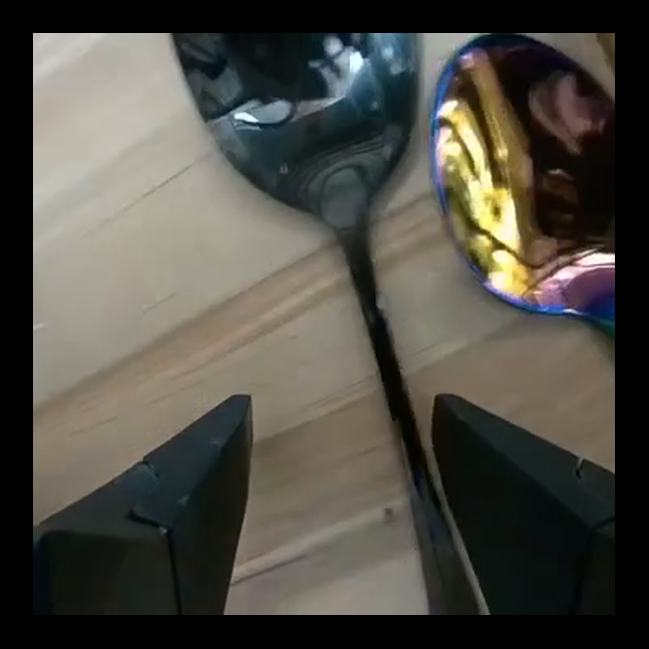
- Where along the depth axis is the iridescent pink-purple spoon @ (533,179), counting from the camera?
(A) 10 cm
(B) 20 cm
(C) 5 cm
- (A) 10 cm
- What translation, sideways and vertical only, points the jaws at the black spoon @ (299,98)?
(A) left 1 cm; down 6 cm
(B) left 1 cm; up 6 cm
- (B) left 1 cm; up 6 cm
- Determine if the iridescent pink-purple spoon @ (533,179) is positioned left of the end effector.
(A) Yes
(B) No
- (B) No
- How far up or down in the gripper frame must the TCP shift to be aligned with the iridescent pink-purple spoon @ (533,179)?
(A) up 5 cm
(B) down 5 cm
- (A) up 5 cm
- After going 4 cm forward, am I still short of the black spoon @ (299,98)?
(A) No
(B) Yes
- (A) No
